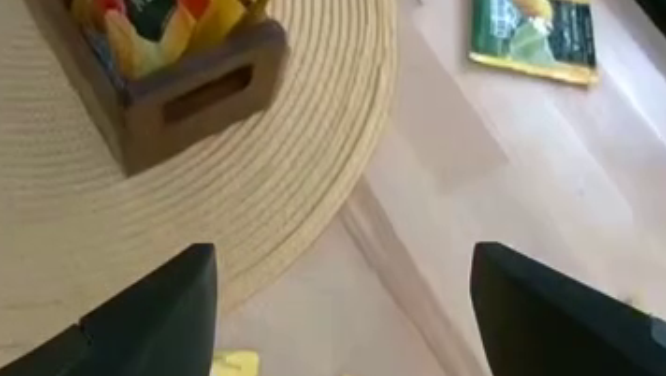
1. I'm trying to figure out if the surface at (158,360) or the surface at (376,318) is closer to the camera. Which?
the surface at (158,360)
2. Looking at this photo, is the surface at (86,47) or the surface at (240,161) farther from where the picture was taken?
the surface at (240,161)
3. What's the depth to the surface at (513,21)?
339 millimetres
